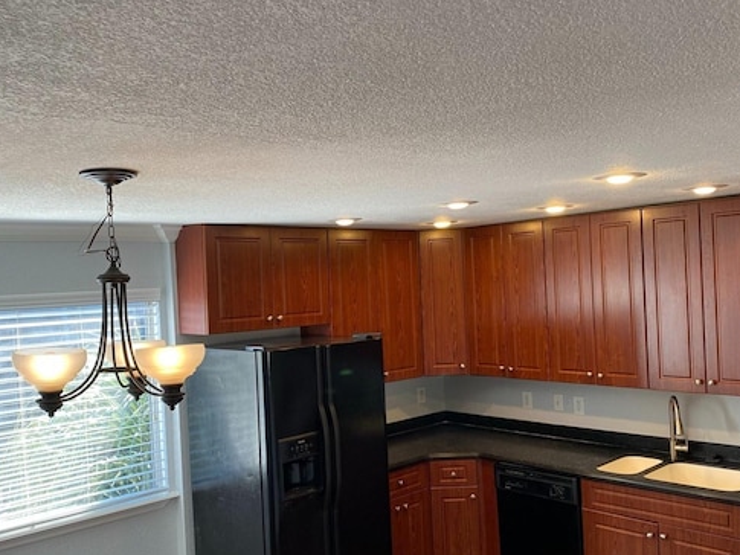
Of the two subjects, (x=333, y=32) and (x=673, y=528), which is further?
(x=673, y=528)

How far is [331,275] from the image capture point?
4354 millimetres

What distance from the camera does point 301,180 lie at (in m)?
2.41

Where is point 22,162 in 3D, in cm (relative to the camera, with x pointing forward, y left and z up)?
(192, 87, 29)

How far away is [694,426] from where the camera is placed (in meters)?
4.05

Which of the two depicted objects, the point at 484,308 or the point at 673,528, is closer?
the point at 673,528

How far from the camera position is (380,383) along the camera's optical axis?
13.1 feet

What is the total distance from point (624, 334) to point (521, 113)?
267cm

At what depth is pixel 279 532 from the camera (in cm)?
355

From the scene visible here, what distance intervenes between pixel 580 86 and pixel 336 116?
49 cm

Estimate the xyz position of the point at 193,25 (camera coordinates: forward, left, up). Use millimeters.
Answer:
(1025, 235, 336)

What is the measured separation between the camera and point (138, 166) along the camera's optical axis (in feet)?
6.74

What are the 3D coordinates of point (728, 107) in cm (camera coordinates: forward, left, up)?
(164, -79, 37)

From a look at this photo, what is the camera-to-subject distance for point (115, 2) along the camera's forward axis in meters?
0.94

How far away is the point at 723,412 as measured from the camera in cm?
392

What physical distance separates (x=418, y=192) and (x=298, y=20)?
6.21ft

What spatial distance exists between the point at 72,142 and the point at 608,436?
3.65 meters

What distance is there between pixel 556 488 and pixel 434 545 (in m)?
0.91

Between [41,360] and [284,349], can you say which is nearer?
[41,360]

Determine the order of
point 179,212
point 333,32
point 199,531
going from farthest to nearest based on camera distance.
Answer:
point 199,531
point 179,212
point 333,32

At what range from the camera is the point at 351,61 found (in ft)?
4.00

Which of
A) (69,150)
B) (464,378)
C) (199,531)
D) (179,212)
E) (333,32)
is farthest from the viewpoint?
(464,378)

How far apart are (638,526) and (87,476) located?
9.10 feet
